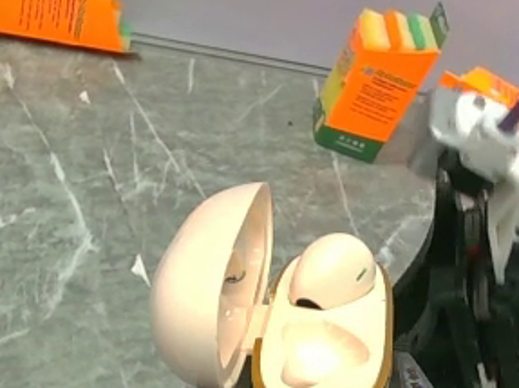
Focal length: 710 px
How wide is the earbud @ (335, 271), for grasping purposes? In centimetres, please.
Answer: Around 1.5 centimetres across.
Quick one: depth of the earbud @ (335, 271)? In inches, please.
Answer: 5.1 inches, roughly.
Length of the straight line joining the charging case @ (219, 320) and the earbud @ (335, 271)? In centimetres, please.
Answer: Close to 2.5 centimetres.
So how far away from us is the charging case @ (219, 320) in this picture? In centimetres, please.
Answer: I'd estimate 11.4 centimetres.
